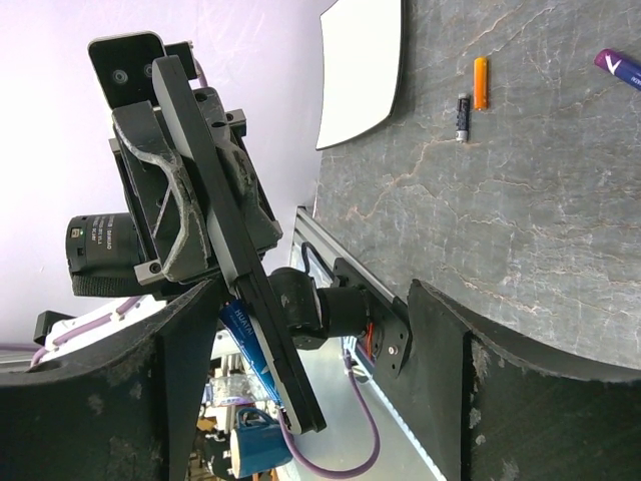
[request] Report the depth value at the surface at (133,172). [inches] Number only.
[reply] 8.1
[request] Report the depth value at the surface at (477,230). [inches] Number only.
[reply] 13.4
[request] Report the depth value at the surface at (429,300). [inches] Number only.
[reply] 4.8
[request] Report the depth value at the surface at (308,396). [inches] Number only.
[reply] 4.9
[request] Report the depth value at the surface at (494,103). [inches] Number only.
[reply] 12.7
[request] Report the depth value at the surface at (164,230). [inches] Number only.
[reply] 7.6
